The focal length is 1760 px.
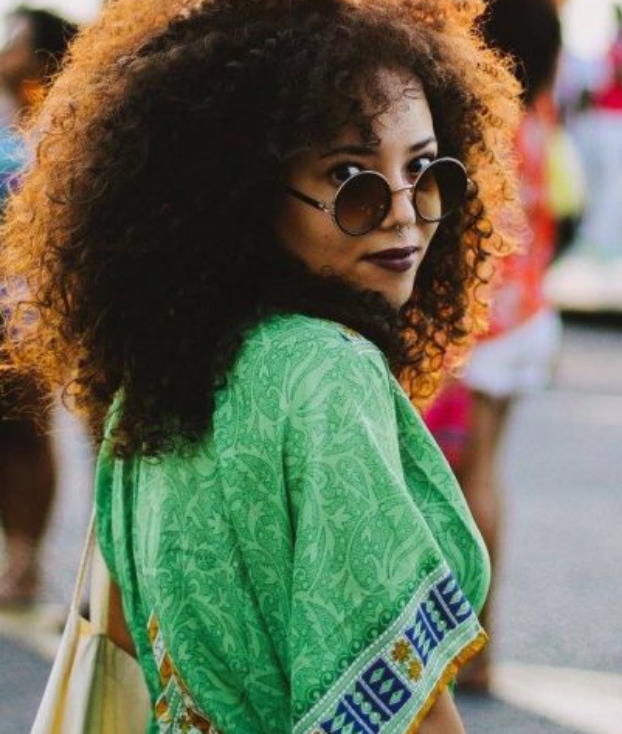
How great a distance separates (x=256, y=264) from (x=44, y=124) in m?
0.37

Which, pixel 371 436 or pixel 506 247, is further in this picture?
pixel 506 247

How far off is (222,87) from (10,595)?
3692 millimetres

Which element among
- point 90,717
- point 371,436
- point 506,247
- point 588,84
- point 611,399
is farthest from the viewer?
point 588,84

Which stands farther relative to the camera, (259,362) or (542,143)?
(542,143)

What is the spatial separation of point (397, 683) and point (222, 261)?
48 cm

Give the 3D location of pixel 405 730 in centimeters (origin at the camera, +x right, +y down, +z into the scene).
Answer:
(8, 33, 159)

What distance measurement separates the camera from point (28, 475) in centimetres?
528

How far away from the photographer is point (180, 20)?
6.14 ft

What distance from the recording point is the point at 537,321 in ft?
14.6

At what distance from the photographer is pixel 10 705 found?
172 inches

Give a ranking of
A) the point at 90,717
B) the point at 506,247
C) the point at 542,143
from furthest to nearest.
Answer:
the point at 542,143, the point at 506,247, the point at 90,717

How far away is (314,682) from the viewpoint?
159 centimetres

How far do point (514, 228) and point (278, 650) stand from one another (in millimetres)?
1388

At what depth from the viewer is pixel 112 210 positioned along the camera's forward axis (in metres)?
1.85

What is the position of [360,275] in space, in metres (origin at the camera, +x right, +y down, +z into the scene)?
(0.05, -0.10, 1.85)

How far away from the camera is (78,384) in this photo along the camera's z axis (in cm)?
203

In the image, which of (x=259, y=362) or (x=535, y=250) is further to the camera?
(x=535, y=250)

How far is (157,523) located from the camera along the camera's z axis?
68.0 inches

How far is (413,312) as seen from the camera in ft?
6.97

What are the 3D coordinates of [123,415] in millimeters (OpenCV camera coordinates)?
(-194, 50, 1833)

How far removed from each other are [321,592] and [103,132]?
586mm

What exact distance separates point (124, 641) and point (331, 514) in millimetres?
485
